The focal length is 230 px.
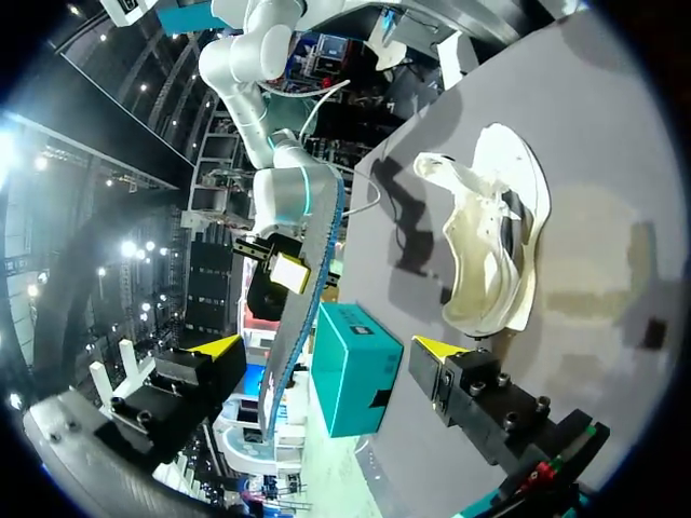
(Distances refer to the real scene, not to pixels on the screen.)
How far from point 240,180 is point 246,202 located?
284 mm

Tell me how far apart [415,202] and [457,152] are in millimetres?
176

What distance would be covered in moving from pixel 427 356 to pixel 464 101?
19.44 inches

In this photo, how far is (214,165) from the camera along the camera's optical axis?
212.7cm

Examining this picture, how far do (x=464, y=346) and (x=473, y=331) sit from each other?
0.408 feet

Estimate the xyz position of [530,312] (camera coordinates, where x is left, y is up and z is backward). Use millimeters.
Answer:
(-250, -70, -211)

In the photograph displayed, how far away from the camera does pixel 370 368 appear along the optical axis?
18.95 inches

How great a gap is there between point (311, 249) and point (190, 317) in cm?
707.1

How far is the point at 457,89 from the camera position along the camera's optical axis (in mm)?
349

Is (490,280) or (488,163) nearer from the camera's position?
(490,280)

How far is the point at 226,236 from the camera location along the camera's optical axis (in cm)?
568.0

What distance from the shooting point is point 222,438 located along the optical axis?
4.332 metres

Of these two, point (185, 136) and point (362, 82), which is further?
point (185, 136)

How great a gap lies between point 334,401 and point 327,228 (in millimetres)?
694

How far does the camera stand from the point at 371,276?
2.420 ft

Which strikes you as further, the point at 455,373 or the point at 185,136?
the point at 185,136

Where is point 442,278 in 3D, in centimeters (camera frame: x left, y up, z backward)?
(-20.1, -4.0, -40.9)

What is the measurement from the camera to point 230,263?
575.4cm

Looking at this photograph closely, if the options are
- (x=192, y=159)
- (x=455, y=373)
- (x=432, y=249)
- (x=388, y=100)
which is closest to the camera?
(x=455, y=373)

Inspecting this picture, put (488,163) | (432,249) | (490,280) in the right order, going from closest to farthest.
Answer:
(490,280) → (488,163) → (432,249)

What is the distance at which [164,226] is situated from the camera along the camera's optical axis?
4.814 metres

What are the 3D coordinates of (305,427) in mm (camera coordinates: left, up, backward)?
(858, -4427, -4729)

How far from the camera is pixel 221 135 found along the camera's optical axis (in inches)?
82.59
